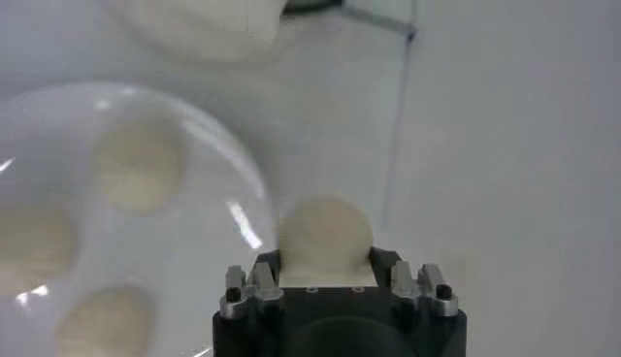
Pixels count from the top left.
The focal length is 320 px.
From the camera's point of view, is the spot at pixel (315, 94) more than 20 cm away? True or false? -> true
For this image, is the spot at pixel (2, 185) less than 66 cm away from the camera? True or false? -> true
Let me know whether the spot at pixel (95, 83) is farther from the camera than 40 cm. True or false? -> false
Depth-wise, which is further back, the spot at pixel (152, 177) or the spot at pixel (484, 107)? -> The farther one is the spot at pixel (484, 107).
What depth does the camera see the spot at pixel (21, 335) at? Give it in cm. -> Roughly 28.9 cm from the viewpoint.
